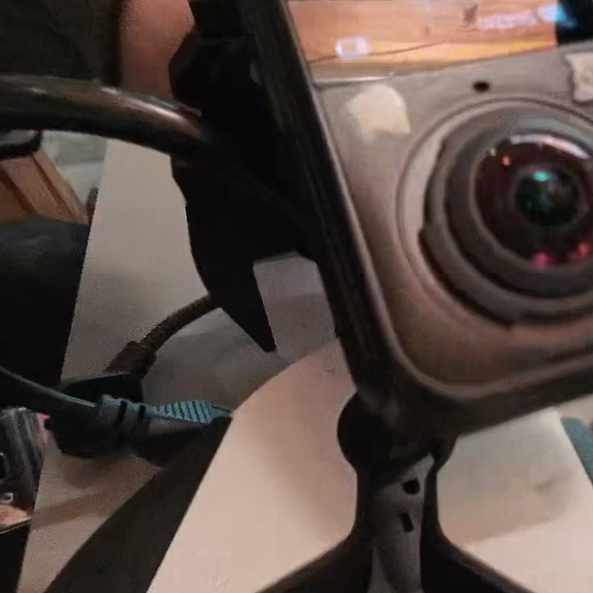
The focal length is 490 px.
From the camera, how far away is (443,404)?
0.171 ft

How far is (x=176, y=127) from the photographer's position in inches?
4.09

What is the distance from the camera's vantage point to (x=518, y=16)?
64mm

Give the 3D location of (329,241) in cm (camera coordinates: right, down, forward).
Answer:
(0.5, -0.6, 6.1)

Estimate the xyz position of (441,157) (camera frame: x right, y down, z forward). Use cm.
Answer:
(1.7, -1.6, 5.7)

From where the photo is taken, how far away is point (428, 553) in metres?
0.067

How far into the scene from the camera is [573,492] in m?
0.068

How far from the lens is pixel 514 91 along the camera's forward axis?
0.059 meters

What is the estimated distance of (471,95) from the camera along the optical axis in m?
0.060

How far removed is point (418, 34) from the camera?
64 millimetres

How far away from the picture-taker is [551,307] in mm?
50
